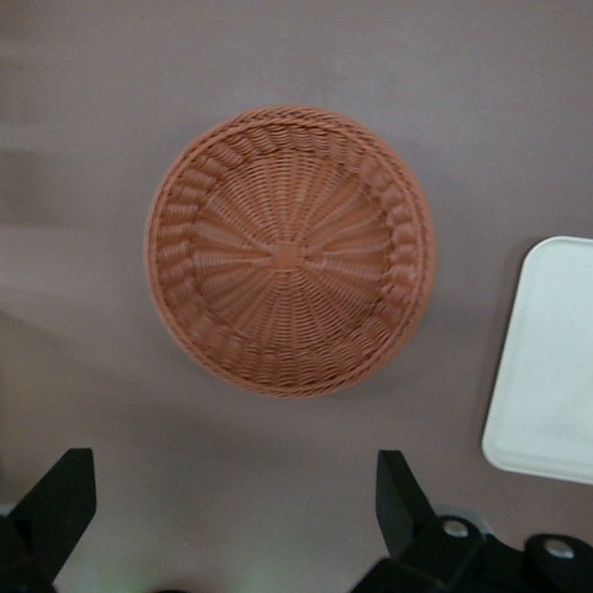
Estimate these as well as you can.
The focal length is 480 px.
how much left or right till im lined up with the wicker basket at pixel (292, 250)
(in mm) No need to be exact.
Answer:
Right by 33 mm.
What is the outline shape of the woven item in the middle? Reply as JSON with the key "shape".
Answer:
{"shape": "round"}
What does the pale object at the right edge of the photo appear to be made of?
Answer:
Smooth plastic, it seems
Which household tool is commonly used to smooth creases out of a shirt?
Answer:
An iron
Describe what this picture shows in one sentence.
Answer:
A round brown woven basket sits on a plain grey surface, with part of a white tray-like object on the right and black gripper fingers at the bottom.
